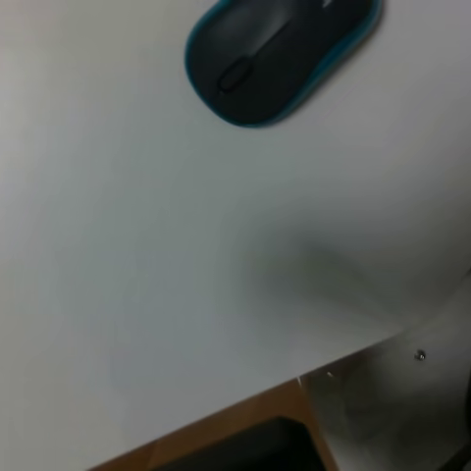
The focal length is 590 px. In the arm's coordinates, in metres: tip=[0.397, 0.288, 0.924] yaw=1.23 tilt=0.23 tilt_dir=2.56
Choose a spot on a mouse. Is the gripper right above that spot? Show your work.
Mouse: at (257, 54)
Spot straight below the gripper: (183, 230)
Offset right in the picture ~ 0.034 m
Offset up in the picture ~ 0.085 m
Picture right, in the arm's axes = (cos(yaw), sin(yaw)) = (cos(1.23), sin(1.23)) = (0.334, 0.942)
Picture up, in the arm's axes = (-sin(yaw), cos(yaw)) = (-0.942, 0.334)
Move = offset right * picture right + offset up * picture up = 0.034 * (0.334, 0.942) + 0.085 * (-0.942, 0.334) = (-0.069, 0.060) m
Goal = tip + move = (0.397, 0.288) + (-0.069, 0.060) = (0.328, 0.348) m
Length of the move = sqrt((-0.069)**2 + 0.060**2) = 0.091 m
Lined up (within 0.02 m)? 0.091 >= 0.02, so no
